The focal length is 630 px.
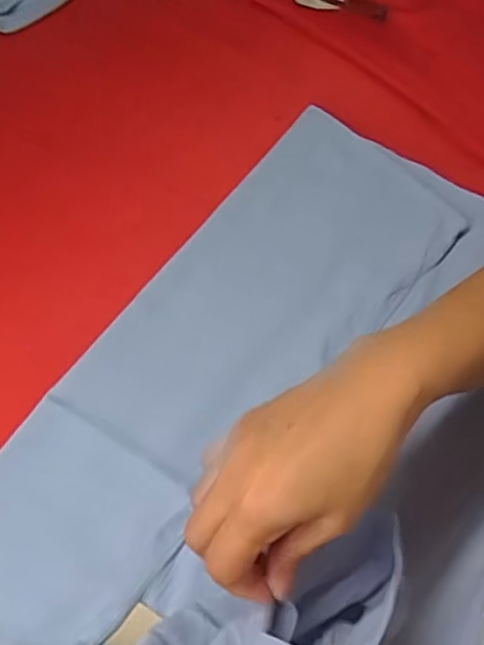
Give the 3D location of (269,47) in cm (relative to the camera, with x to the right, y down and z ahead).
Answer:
(2.8, -27.2, 61.0)

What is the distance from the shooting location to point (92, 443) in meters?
0.451

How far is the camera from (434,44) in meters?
0.573

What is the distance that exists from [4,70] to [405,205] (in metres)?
0.423

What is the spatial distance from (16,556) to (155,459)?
109 mm

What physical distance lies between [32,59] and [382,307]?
442mm

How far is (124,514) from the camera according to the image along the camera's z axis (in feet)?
1.411

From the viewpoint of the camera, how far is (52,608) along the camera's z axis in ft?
1.358

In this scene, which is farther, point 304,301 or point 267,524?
point 304,301

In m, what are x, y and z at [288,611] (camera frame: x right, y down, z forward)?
(0.024, 0.143, 0.319)

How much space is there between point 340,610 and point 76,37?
1.929 feet

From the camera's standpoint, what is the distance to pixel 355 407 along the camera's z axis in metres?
0.280

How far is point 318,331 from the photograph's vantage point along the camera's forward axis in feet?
1.524

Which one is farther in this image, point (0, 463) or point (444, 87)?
point (444, 87)

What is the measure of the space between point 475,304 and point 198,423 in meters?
0.213

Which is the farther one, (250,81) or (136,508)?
(250,81)

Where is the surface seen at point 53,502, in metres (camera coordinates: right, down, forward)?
(-0.126, 0.121, 0.444)

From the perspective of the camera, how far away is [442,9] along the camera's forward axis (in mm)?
587

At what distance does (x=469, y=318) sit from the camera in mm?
295

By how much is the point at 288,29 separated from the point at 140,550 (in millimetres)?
487

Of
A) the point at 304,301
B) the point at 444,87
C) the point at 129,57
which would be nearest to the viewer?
the point at 304,301

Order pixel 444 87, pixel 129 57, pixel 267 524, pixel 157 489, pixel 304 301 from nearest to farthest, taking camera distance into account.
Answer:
pixel 267 524 → pixel 157 489 → pixel 304 301 → pixel 444 87 → pixel 129 57

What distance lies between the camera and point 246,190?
521mm
